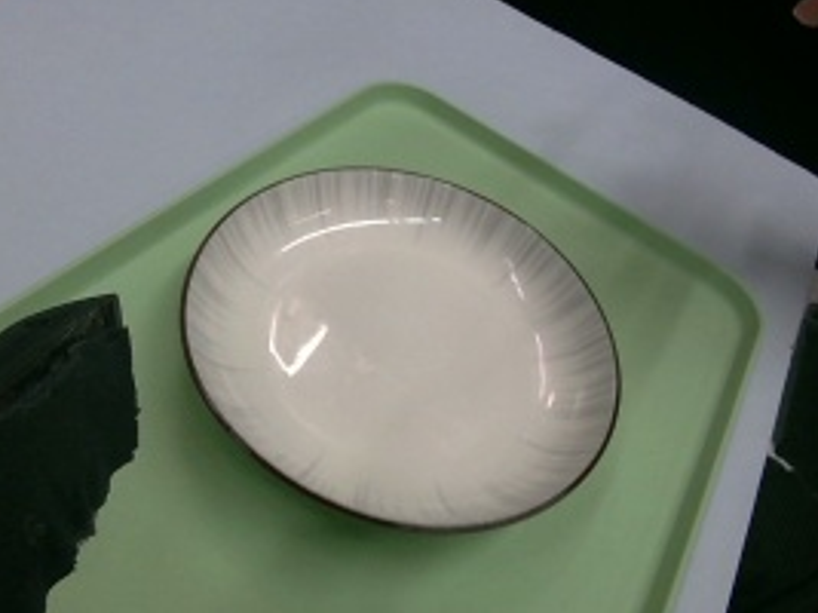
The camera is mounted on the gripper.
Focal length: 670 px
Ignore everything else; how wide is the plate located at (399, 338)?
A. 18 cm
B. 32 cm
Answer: A.
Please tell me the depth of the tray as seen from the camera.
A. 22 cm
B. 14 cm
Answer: A.
